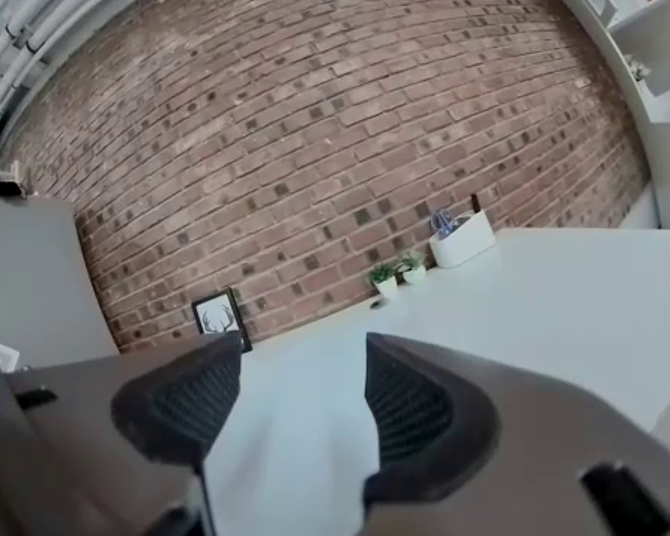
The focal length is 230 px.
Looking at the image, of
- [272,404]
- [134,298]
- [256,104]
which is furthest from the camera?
[134,298]

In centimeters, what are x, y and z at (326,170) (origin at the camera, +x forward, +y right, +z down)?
(63.9, -2.0, -29.1)

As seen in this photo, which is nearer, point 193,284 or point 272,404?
point 272,404

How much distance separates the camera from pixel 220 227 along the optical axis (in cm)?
64.5

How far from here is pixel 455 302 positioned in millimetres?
461

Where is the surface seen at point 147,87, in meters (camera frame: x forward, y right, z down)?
(0.526, -0.727, -0.688)

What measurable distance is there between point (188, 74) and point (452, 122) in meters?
0.98

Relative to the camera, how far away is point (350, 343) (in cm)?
50.4

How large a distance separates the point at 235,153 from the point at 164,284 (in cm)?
51.7

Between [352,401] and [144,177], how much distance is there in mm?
905

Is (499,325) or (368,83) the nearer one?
(499,325)

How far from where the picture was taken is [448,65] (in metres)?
0.60

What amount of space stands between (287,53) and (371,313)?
2.907 feet

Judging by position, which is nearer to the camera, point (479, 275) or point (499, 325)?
point (499, 325)

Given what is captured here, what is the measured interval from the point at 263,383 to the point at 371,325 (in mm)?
274

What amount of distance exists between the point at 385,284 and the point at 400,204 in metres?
0.24

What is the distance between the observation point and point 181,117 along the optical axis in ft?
1.86

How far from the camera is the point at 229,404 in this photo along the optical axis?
0.09 meters

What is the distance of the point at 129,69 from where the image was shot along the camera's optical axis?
0.49 meters

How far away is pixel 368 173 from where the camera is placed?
2.130 ft

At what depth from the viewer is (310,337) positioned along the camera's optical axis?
611 mm

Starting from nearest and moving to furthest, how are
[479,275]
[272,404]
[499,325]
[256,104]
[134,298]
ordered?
[499,325], [272,404], [479,275], [256,104], [134,298]

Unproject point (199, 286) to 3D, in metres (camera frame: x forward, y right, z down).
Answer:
(0.672, -0.442, 0.073)
